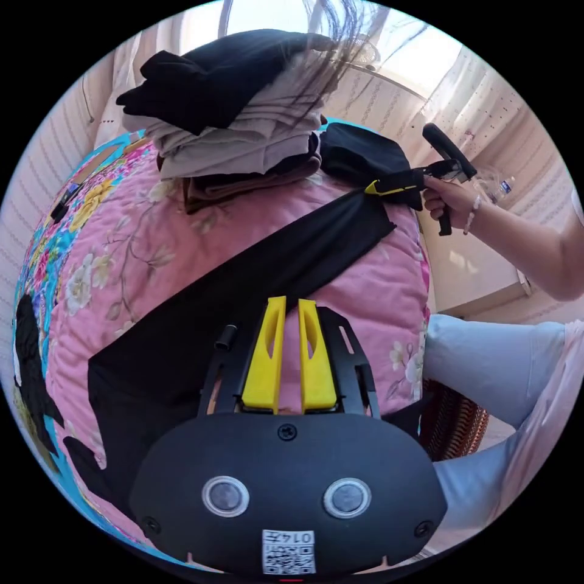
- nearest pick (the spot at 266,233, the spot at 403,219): spot at 266,233
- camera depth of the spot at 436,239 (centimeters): 107
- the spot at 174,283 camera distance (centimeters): 22
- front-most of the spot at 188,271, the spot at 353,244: spot at 188,271
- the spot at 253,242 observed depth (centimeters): 26
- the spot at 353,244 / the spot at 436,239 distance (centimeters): 139
